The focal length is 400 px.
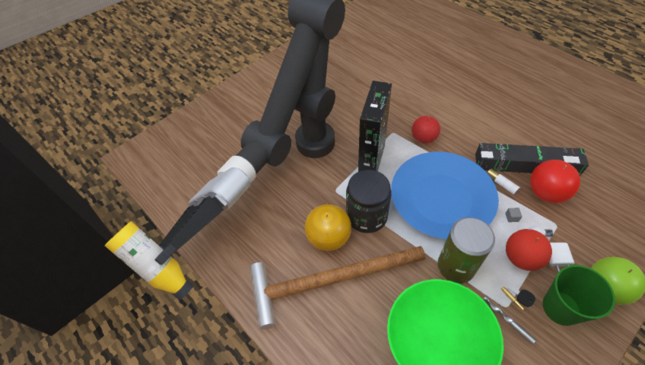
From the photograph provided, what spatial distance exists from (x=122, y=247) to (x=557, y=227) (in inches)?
29.19

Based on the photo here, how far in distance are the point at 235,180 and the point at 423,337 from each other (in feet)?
1.286

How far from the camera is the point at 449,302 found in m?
0.666

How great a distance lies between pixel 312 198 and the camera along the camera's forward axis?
2.678 ft

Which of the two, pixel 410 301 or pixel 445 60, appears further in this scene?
pixel 445 60

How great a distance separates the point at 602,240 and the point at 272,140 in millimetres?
624

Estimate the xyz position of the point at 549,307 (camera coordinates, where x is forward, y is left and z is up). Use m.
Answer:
(0.642, -0.361, -0.199)

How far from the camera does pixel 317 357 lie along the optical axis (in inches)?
25.36

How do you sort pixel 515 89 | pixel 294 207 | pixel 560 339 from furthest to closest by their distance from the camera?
pixel 515 89
pixel 294 207
pixel 560 339

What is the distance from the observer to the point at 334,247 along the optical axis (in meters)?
0.709

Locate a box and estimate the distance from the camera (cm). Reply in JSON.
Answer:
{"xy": [373, 125], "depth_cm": 69.7}

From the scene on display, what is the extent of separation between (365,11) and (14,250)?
4.337 ft

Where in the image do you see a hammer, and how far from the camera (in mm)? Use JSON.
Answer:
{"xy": [320, 280], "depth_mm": 692}

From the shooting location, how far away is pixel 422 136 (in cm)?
84.7

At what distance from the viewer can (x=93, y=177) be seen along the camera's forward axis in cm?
209.0

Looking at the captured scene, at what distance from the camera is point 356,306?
68.7 cm

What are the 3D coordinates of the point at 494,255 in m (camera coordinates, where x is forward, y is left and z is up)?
(0.726, -0.308, -0.131)

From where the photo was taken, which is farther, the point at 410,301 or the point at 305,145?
the point at 305,145

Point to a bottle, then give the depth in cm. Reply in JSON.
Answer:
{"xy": [144, 261], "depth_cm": 57.9}

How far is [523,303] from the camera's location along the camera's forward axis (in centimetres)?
67.1
